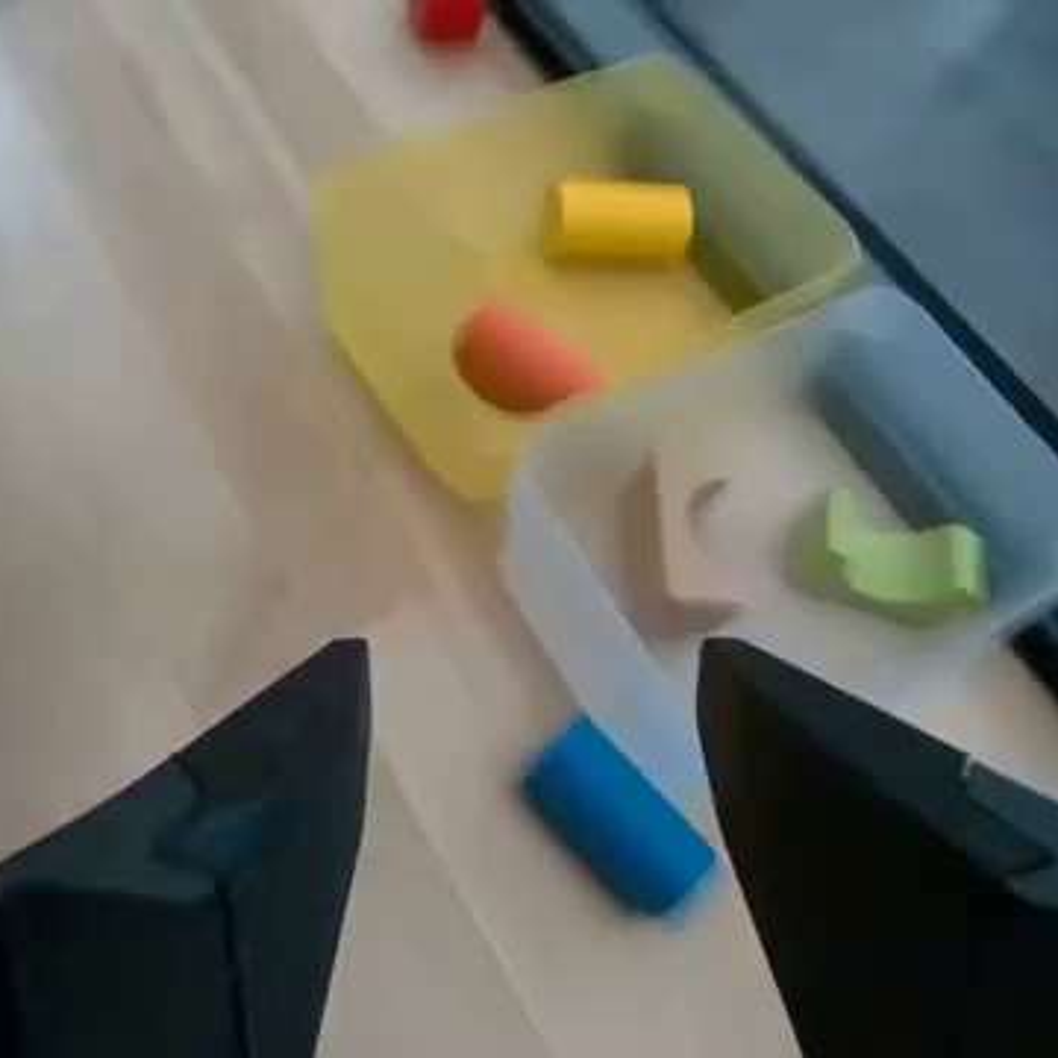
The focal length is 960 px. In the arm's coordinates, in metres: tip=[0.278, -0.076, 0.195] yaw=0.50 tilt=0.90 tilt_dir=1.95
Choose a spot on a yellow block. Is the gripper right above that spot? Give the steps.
Yellow block: at (615, 221)
Where the gripper would land: (378, 932)
Offset right in the image: about 0.087 m
Offset up in the image: about 0.278 m
Image right, in the arm's axes = (cos(yaw), sin(yaw)) = (cos(0.50), sin(0.50)) = (0.878, 0.479)
Image up, in the arm's axes = (-sin(yaw), cos(yaw)) = (-0.479, 0.878)
Move = offset right * image right + offset up * image up = 0.087 * (0.878, 0.479) + 0.278 * (-0.479, 0.878) = (-0.057, 0.286) m
Goal = tip + move = (0.278, -0.076) + (-0.057, 0.286) = (0.221, 0.210) m
Length of the move = sqrt((-0.057)^2 + 0.286^2) = 0.292 m
Lined up (within 0.02 m)? 0.292 >= 0.02, so no
